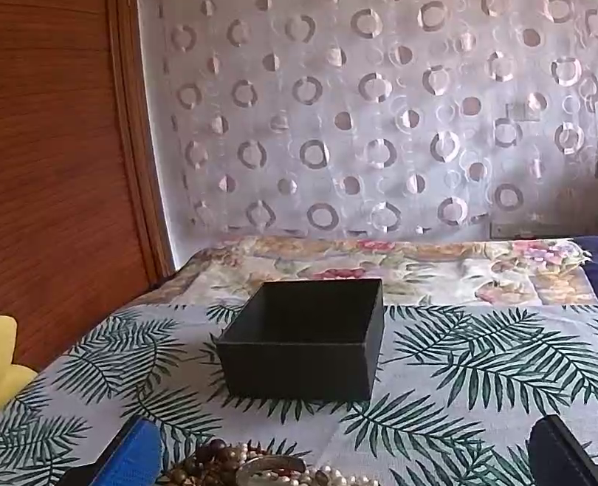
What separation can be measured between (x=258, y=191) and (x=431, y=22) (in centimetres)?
122.7

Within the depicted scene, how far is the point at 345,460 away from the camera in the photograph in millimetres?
294

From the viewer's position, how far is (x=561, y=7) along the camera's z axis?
169.0 centimetres

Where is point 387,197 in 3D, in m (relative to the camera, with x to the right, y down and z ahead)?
(0.437, -0.229, 2.226)

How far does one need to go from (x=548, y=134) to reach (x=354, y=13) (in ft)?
3.580

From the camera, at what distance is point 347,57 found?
2.064m

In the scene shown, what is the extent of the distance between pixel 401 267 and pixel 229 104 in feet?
4.535

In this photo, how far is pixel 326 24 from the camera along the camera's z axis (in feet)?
6.685

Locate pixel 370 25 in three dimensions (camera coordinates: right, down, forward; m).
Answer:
(0.314, -1.051, 1.989)

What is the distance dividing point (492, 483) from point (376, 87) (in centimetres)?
205.4

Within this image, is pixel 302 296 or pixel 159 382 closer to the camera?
pixel 159 382

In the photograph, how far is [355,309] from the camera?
1.490 feet

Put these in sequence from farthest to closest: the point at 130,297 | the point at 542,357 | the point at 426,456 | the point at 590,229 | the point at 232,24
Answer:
the point at 232,24 → the point at 590,229 → the point at 130,297 → the point at 542,357 → the point at 426,456

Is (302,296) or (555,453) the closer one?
(555,453)

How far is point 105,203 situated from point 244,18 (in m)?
1.329

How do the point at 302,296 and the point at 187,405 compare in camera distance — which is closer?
the point at 187,405

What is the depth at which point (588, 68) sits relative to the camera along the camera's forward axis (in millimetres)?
1737

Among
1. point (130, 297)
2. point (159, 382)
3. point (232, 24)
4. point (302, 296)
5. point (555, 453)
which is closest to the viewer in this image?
point (555, 453)

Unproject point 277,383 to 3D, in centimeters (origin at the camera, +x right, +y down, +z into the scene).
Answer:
(-1.9, 11.6, 36.7)

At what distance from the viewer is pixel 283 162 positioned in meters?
2.306

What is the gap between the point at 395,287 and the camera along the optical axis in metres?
1.250

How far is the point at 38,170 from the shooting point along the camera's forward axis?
1.053 meters

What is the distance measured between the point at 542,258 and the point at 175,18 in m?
2.136
